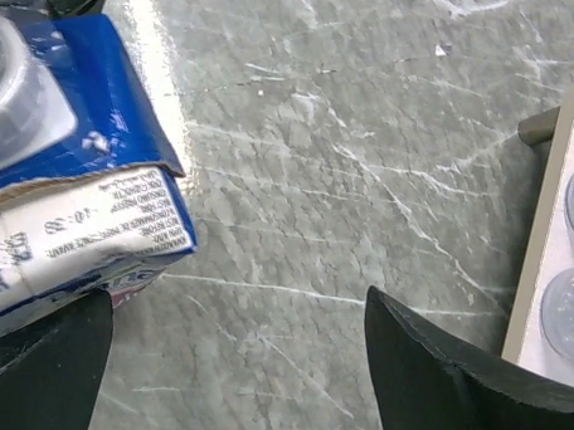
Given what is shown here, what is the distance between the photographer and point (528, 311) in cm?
34.1

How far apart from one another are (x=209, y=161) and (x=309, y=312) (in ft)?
0.424

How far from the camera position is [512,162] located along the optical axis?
0.430 m

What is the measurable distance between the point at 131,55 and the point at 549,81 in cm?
35.5

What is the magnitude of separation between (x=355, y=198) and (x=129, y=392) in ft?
0.698

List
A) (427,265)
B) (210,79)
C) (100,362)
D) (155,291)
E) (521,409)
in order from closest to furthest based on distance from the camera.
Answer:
(521,409), (100,362), (155,291), (210,79), (427,265)

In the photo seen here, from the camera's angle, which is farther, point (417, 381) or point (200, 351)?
point (200, 351)

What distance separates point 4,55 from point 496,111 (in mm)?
415

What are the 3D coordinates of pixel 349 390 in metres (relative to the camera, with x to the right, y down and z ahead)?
(0.045, 0.129, 0.361)

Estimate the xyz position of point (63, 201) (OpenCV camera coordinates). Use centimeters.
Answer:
(-4.6, -0.3, 9.9)

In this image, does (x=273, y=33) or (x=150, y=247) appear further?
(x=273, y=33)

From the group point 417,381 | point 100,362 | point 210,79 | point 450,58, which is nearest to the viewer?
point 417,381

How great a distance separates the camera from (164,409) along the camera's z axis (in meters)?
0.317

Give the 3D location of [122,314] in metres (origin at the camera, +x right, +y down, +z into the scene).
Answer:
(-0.108, 0.066, 0.316)

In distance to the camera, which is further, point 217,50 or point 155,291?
point 217,50

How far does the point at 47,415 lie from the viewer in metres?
0.100

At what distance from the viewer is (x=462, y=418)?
0.077 meters

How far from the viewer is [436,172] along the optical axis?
15.94 inches

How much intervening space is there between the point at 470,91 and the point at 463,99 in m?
0.011

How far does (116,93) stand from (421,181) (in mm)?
322

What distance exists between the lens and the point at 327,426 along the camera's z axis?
0.352 meters

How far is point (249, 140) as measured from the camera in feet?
1.175

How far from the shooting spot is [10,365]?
0.085 m
